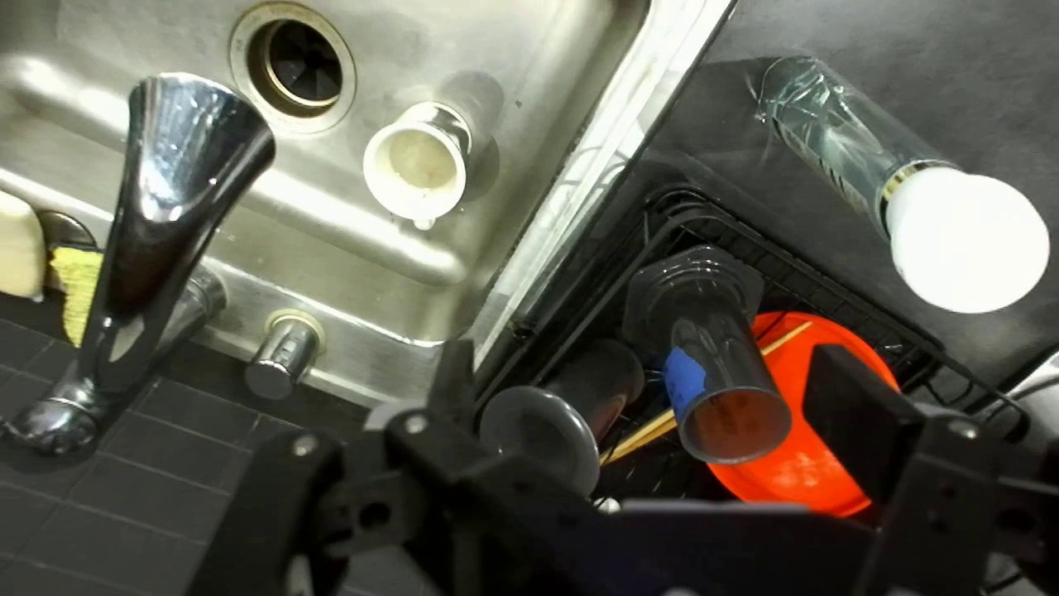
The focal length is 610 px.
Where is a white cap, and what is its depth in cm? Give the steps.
Position in the image: (969, 230)
Edge pixels: (949, 309), (980, 175)
Size in the image = √((980 − 949)² + (309 − 175)²) = 138 px
Physical size ≈ 5.6 cm
Distance = focal length × physical size / size in the image = 610 × 5.6 / 138 = 24.8 cm
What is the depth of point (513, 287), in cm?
50.6
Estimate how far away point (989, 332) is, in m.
0.506
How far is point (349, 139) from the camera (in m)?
0.585
